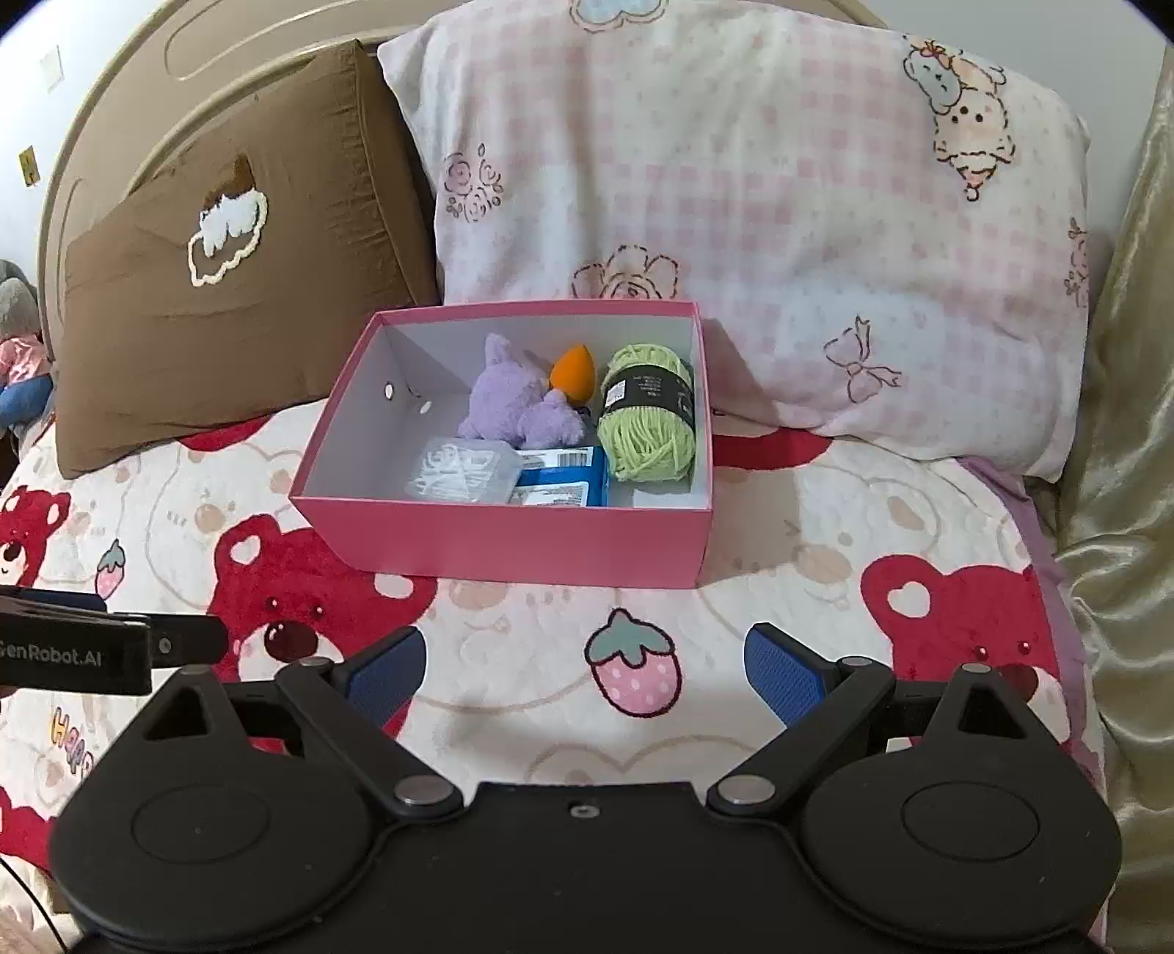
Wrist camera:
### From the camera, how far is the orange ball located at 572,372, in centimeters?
Around 44.4 centimeters.

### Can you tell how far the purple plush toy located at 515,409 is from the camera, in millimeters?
The camera is 432 millimeters from the purple plush toy located at 515,409.

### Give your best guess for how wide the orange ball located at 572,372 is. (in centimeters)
Somewhere near 4.0 centimeters.

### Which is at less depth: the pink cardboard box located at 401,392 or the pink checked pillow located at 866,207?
The nearer one is the pink checked pillow.

